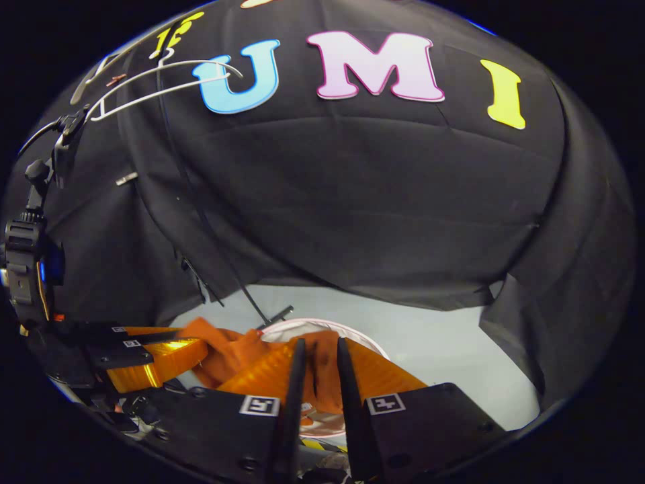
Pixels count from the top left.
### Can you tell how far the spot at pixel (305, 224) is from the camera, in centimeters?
81.4 cm from the camera.

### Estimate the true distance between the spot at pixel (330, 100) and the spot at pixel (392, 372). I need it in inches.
It comes to 26.2 in.

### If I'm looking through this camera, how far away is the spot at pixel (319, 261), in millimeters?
That's 950 mm.

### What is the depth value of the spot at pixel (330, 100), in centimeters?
The depth is 48.3 cm.

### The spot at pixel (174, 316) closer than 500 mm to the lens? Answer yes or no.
no

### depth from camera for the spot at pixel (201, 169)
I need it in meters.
Looks like 0.652 m.

